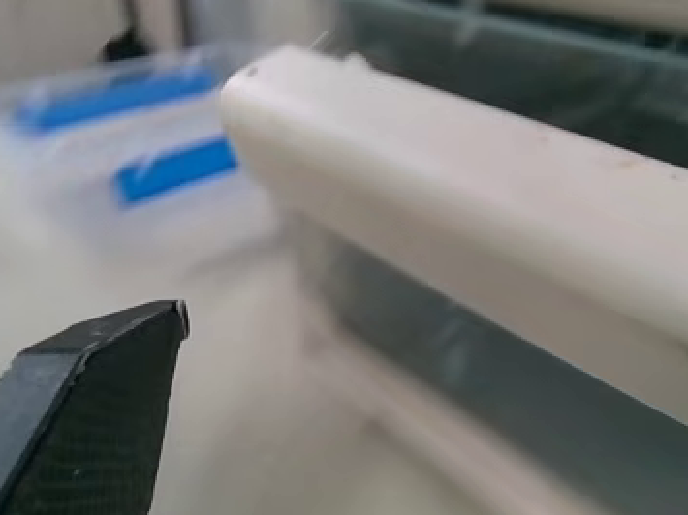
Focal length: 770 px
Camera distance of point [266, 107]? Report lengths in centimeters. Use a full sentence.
From where the picture was taken, point [266, 107] is about 14.7 centimeters away.

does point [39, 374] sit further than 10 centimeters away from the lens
nope

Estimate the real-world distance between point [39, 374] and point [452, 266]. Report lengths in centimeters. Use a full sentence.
The real-world distance between point [39, 374] and point [452, 266] is approximately 6.3 centimeters.

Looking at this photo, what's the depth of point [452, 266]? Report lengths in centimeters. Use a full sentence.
Seen from the camera, point [452, 266] lies at a depth of 11.7 centimeters.

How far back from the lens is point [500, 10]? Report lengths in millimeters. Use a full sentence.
In camera coordinates, point [500, 10] has a depth of 170 millimeters.

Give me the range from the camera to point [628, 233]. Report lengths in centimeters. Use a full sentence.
Relative to the camera, point [628, 233] sits at a depth of 9.2 centimeters.

